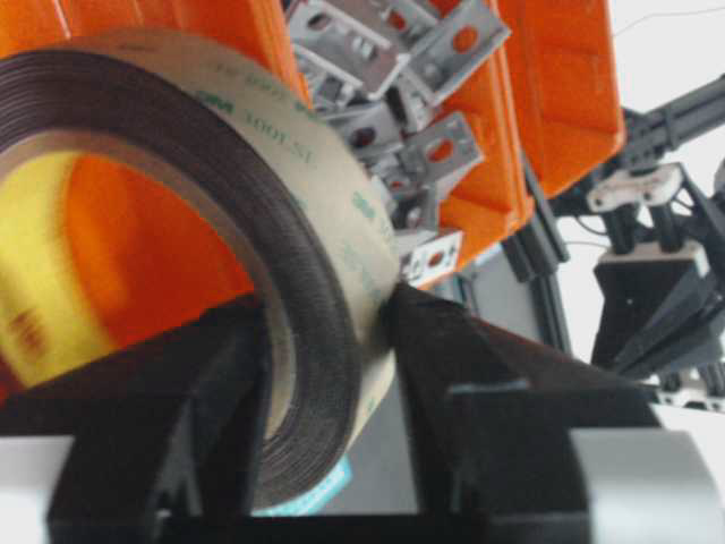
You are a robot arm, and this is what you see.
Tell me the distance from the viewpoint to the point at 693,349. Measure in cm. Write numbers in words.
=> thirty-four centimetres
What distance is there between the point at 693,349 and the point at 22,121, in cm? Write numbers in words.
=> thirty-one centimetres
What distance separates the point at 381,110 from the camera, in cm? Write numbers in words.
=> twenty-five centimetres
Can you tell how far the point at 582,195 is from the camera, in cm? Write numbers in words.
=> sixty-two centimetres
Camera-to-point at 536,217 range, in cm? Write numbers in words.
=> thirty-two centimetres
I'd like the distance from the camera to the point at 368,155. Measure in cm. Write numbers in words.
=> twenty-five centimetres
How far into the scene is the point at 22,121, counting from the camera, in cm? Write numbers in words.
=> fifteen centimetres
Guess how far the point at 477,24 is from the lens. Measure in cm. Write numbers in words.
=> twenty-four centimetres
